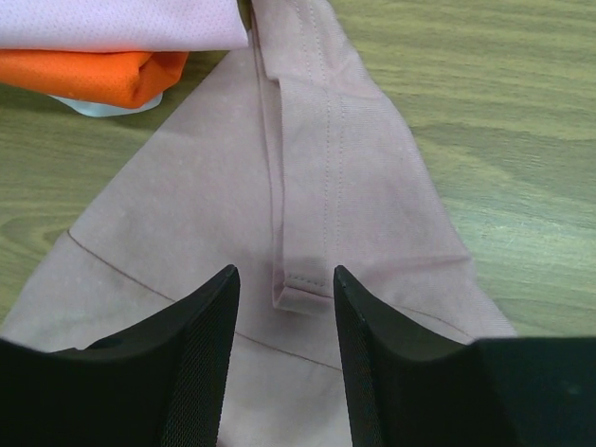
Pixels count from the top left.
What is the distance between the camera and the point at x=32, y=259? (in meters)
=> 0.184 meters
i need the depth for the point at x=574, y=59
(in meters)
=> 0.163 meters
Depth to the point at x=508, y=98, please. (in meters)
=> 0.166 meters
Could you work out the distance between the point at x=582, y=205 and the point at x=565, y=41? (in meters)
=> 0.073 meters
How far off is the point at x=200, y=43 from the point at x=508, y=98? (in meters)
=> 0.134 meters
Which is the closer of the two, the point at x=200, y=43 or the point at x=565, y=41?
=> The point at x=200, y=43
Need depth of the point at x=582, y=205 from the camera. (in meters)
=> 0.164 meters
Estimate how far from the lens the point at x=370, y=173 is. (in meters)
=> 0.170 meters
